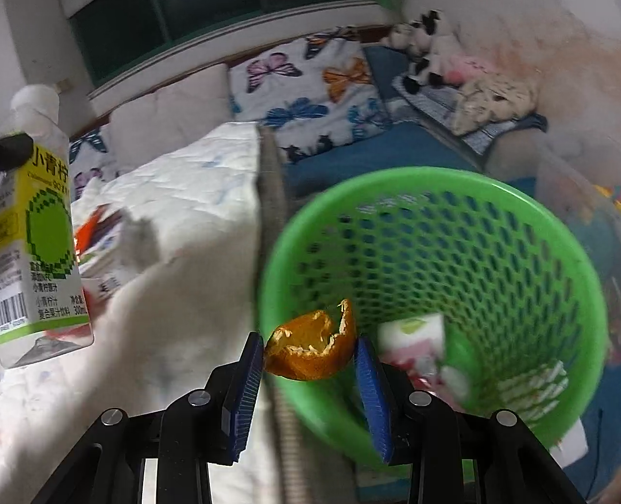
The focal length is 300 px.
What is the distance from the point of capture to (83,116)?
4.700 ft

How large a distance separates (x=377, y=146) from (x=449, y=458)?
3.620 ft

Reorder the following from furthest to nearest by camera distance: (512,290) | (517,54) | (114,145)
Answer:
(114,145) → (517,54) → (512,290)

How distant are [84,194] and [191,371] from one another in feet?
1.91

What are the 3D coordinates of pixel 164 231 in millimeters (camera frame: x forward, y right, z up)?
(321, -171, 26)

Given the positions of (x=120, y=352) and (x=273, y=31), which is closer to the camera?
(x=120, y=352)

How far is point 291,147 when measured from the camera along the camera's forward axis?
1.07m

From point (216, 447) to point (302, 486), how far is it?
0.10 meters

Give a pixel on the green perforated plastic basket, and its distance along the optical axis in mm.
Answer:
(432, 264), 340 mm

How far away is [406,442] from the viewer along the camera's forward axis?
0.203 feet

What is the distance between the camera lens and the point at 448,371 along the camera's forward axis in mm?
337

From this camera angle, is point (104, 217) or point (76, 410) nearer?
point (76, 410)

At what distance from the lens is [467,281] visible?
0.33 meters

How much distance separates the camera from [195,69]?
1.56 m

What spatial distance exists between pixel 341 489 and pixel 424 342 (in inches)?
8.77

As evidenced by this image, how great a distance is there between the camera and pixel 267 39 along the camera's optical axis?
1512 millimetres

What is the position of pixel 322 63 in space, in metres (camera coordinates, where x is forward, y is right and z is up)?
(0.972, 0.046, 0.719)

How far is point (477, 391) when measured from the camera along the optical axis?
12.32 inches
